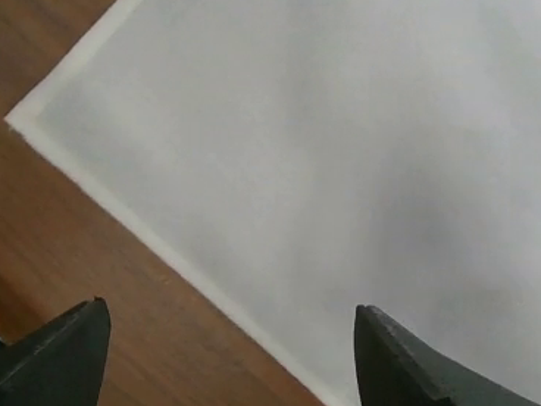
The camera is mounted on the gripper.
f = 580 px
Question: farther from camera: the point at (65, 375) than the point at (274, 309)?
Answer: no

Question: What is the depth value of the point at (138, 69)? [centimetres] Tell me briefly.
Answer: Somewhere near 27.1 centimeters.

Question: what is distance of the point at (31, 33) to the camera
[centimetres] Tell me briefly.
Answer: Close to 25.7 centimeters.

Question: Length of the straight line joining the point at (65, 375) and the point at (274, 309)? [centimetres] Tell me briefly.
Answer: Somewhere around 21.2 centimeters.

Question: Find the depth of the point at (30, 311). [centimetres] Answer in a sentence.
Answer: Its depth is about 28.8 centimeters.

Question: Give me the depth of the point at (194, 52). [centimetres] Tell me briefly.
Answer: Somewhere near 27.5 centimeters.

